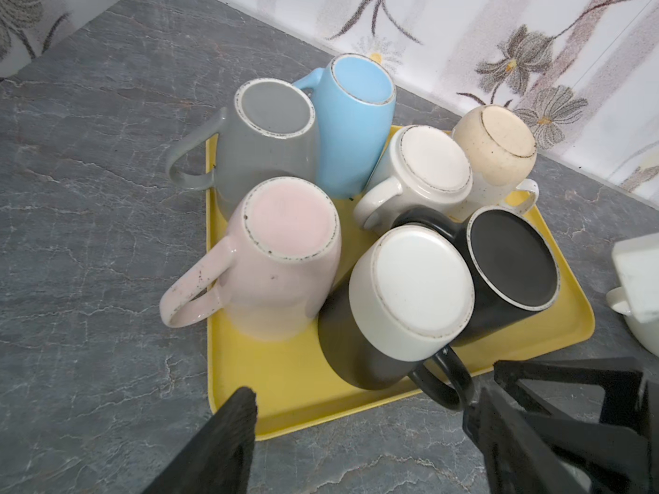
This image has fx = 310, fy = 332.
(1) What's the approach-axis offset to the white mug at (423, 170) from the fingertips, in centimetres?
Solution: 19.2 centimetres
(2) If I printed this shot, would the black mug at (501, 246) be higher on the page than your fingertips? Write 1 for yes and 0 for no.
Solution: 1
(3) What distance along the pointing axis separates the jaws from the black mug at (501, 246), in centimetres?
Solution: 13.8 centimetres
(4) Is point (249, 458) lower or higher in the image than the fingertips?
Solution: lower
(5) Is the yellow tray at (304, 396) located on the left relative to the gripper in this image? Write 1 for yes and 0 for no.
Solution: 1
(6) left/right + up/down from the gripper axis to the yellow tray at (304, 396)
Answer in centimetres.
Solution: left 4.5 centimetres, down 11.6 centimetres
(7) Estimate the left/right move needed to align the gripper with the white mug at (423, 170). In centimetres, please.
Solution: right 4.8 centimetres
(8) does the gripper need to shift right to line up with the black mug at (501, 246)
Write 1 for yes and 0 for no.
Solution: 1
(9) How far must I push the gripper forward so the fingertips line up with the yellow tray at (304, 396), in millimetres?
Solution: 88 millimetres
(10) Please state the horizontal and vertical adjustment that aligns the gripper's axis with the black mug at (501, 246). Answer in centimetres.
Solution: right 10.0 centimetres, down 3.0 centimetres
